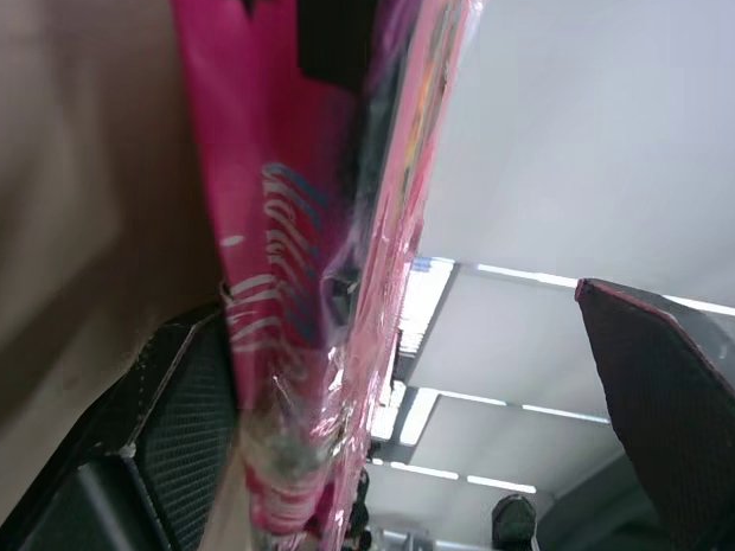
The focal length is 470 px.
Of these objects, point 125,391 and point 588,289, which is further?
point 588,289

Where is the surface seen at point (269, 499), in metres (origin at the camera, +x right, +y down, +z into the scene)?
(-0.019, 0.043, 0.088)

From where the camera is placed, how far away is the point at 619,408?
85mm

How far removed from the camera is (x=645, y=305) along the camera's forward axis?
78mm

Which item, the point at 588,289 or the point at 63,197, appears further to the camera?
the point at 588,289

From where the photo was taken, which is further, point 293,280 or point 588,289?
point 588,289

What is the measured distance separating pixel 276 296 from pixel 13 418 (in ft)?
0.150

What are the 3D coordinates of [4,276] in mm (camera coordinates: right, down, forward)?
(-50, 0, 63)

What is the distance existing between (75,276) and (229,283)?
29 mm

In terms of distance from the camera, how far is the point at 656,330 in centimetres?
7.4

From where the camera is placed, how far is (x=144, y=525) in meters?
0.061

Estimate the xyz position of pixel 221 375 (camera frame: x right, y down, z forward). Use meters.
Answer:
(-0.024, 0.016, 0.075)

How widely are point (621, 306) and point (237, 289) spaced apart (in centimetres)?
6.7

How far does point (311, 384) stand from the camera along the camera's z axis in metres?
0.071

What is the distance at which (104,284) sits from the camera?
7.9 centimetres

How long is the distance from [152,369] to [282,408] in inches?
0.81

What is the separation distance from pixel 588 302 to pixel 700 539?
4.6cm

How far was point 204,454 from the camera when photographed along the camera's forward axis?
2.81 inches

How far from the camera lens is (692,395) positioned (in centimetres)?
6.4

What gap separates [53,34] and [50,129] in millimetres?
12

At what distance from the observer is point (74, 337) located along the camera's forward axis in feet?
0.249
